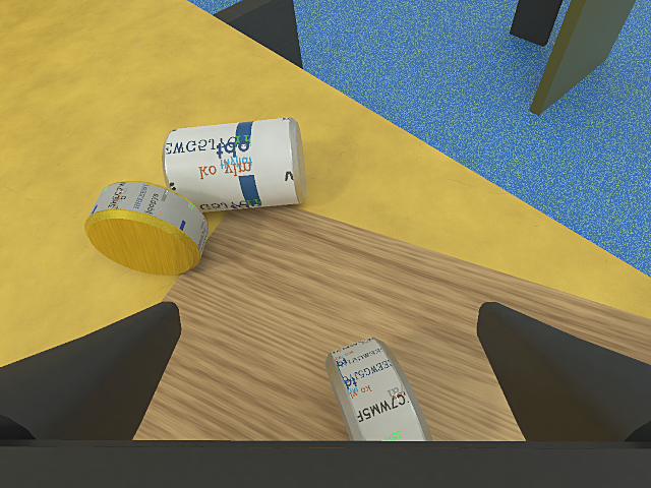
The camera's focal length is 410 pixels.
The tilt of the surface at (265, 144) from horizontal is 23°.
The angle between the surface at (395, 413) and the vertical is 77°.
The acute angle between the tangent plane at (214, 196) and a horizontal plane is 85°.
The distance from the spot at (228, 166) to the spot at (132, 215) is 0.08 metres.
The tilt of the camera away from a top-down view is 35°.
